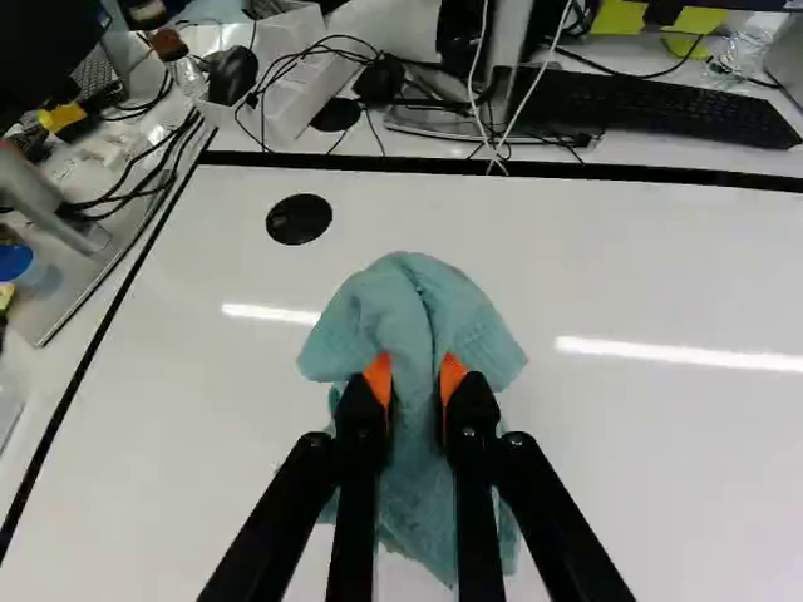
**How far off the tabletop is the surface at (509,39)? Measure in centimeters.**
12.1 centimetres

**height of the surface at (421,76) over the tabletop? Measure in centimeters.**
1.5 centimetres

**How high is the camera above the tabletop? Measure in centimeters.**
30.7 centimetres

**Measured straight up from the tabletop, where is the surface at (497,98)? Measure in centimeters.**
5.0 centimetres

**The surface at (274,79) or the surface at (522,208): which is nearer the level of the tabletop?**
the surface at (522,208)

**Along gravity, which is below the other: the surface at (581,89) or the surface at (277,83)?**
the surface at (581,89)

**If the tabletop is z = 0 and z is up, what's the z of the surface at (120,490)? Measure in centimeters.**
0.0 centimetres

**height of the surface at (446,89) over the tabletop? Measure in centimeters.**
1.5 centimetres

